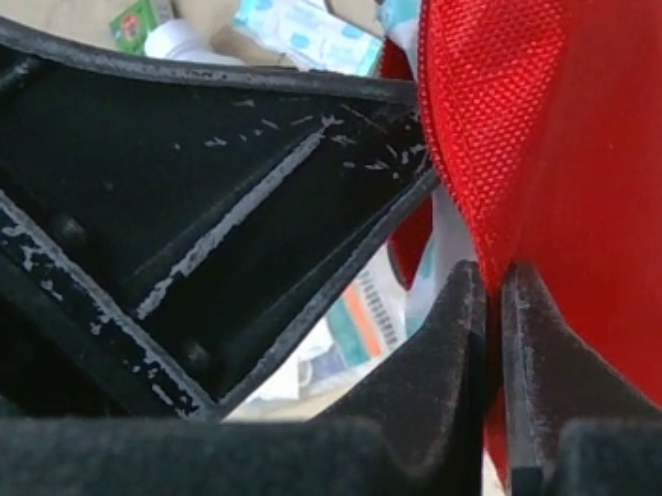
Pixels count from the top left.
Query: ok so the point at [117, 260] and the point at [382, 254], which one is further away from the camera in this shot
Result: The point at [382, 254]
Query: What distance separates the point at [79, 62] from the point at [480, 121]?
Result: 62 millimetres
Query: how far the point at [544, 121] from the point at [91, 40]
Result: 438 millimetres
Query: Quick one: depth of the point at [79, 62]?
Result: 132 millimetres
Query: Say which is more distant from the camera: the point at [91, 40] or the point at [544, 121].
Result: The point at [91, 40]
Query: camera to the point at [497, 267] distance pls
Result: 127 millimetres
